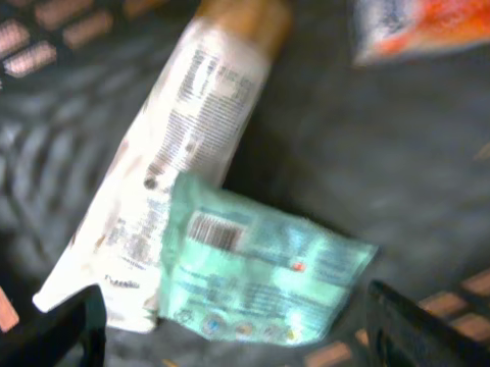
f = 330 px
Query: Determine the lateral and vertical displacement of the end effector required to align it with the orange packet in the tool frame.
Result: 0.093 meters to the right / 0.070 meters up
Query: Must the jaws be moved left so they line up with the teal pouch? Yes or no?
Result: no
